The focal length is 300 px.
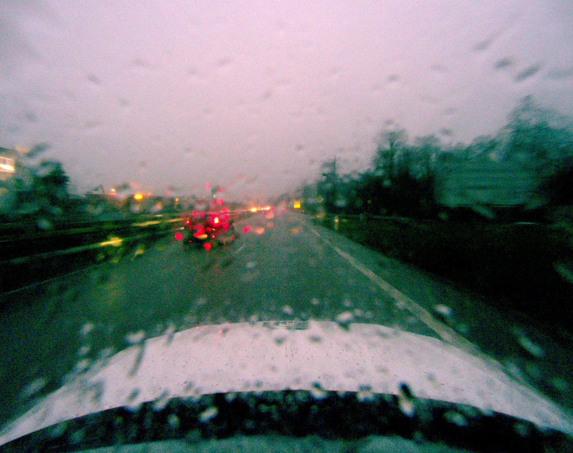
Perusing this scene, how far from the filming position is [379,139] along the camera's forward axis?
10.4m

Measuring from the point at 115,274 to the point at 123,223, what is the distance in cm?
555

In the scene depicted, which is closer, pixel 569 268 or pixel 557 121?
pixel 569 268

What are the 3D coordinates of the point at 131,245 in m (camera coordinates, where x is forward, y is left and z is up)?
(13.14, 6.75, -0.78)

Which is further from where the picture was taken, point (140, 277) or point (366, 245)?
point (366, 245)

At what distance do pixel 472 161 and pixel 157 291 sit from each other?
9.80 m

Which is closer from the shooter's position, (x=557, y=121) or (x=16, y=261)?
(x=16, y=261)

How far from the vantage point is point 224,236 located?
11.0 meters

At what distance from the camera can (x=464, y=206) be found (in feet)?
32.1

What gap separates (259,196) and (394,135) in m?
58.2

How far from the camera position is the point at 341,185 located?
3261 centimetres

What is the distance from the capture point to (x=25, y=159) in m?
42.2

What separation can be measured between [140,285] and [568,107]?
12321 millimetres

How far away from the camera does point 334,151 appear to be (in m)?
32.1

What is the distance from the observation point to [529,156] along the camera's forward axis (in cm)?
939

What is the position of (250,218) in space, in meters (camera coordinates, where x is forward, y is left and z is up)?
(67.44, 8.12, 1.89)

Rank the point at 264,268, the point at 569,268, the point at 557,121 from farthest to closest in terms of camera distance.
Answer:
the point at 557,121
the point at 264,268
the point at 569,268

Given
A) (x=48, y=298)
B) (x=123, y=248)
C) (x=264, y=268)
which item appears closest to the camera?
(x=48, y=298)

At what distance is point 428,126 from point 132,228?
1245cm

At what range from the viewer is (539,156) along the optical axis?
9355 millimetres

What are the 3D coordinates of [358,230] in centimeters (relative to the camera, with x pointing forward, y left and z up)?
(2035, -477, -24)

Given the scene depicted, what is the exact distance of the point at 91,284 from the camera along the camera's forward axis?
6.44 metres

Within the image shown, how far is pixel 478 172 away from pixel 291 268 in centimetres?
688
